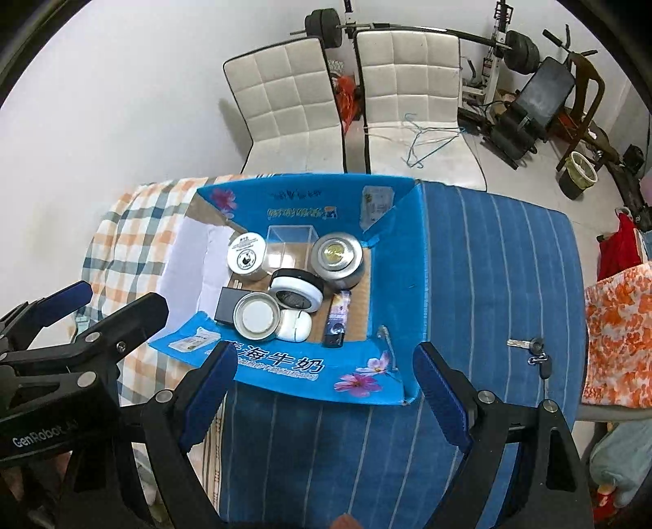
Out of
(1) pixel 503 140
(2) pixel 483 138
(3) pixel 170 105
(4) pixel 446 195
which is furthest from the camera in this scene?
(2) pixel 483 138

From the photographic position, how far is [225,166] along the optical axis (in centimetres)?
102.8

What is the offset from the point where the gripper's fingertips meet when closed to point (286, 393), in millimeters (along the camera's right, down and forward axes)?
(-36, 73, 85)

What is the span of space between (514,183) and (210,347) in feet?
5.34

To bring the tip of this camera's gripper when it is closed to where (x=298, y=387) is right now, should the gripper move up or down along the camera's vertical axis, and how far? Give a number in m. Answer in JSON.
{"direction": "down", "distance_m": 0.070}

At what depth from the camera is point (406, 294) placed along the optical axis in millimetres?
251

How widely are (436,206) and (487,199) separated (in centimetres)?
10.2

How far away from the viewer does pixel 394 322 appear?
0.26 m

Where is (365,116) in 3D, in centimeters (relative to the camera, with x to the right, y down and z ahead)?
(16.3, -61.9, 82.3)

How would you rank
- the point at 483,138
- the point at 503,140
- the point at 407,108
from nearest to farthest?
the point at 407,108, the point at 503,140, the point at 483,138

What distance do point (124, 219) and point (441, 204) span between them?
28.63 inches

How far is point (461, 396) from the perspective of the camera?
0.228 ft

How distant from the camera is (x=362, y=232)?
0.34 metres

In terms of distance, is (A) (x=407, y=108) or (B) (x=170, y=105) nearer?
(B) (x=170, y=105)

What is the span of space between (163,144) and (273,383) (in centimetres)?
87.5

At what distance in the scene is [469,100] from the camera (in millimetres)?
1328

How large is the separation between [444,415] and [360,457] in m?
0.27

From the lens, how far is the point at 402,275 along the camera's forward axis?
0.27 m

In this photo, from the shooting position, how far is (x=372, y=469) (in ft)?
0.84

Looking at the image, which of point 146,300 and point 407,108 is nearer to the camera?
point 146,300

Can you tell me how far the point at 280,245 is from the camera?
380 millimetres

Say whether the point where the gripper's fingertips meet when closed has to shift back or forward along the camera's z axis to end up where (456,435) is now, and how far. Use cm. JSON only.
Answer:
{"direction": "back", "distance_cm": 6.6}

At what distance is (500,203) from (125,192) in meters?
0.93

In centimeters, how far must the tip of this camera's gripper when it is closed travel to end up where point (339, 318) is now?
18.4

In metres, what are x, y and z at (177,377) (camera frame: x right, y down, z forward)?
(-0.249, 0.172, 0.350)

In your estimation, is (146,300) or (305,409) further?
(305,409)

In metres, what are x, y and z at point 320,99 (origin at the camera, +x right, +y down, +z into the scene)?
(-0.013, -0.665, 0.773)
